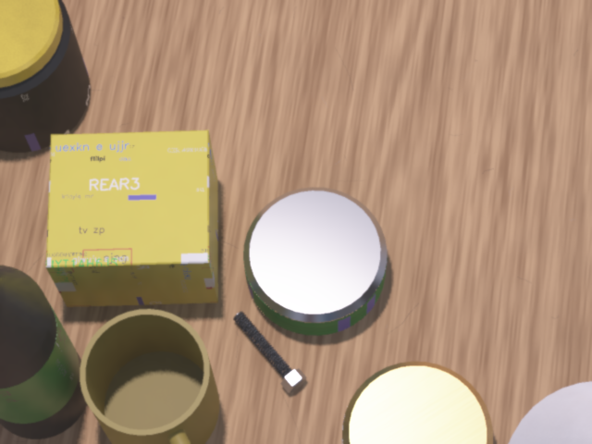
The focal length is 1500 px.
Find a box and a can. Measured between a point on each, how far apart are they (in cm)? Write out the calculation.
Box: at (133, 218), depth ≈ 85.0 cm
Can: at (314, 261), depth ≈ 88.0 cm
Offset in the image plane ≈ 10.6 cm
Depth offset = 88.0 - 85.0 = 3.0 cm
Total distance = √(offset in the image plane² + depth offset²) = √(10.6² + 3.0²) = 11.0 cm
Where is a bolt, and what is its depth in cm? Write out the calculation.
Pixel: (271, 354)
Opposite edges: (238, 314), (299, 387)
Size in the image = √((299 - 238)² + (387 - 314)²) = 95 px
Physical size ≈ 5.8 cm
Depth = focal length · physical size / size in the image = 1500 · 5.8 / 95 = 91.6 cm
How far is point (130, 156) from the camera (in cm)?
86.4
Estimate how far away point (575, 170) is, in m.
0.935
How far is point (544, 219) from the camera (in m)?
0.923
